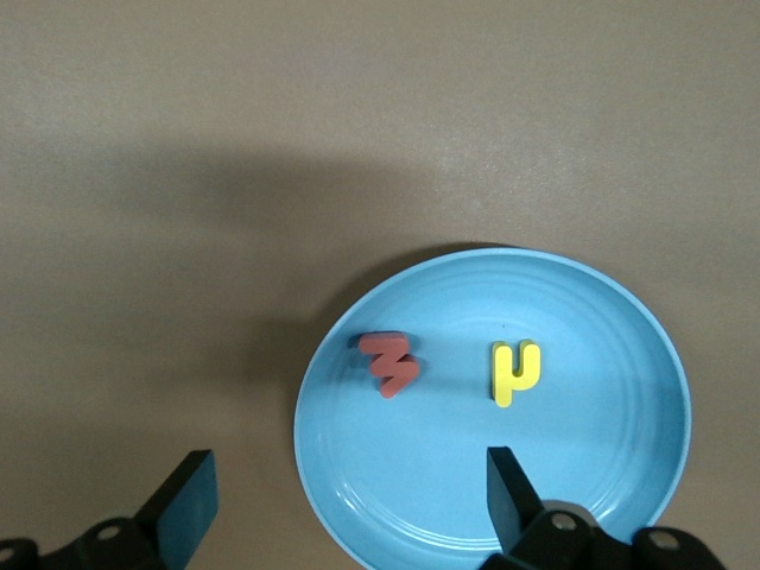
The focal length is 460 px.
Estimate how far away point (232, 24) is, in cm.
21.1
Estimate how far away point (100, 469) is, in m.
0.262
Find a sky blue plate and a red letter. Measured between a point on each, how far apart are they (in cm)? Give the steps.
Sky blue plate: at (570, 475), depth ≈ 25.0 cm
Red letter: at (390, 363), depth ≈ 23.4 cm
Offset across the image ≈ 11.8 cm
Depth offset = 25.0 − 23.4 = 1.6 cm
Distance = √(offset across the image² + depth offset²) = √(11.8² + 1.6²) = 11.9 cm
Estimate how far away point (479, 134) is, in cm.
22.0
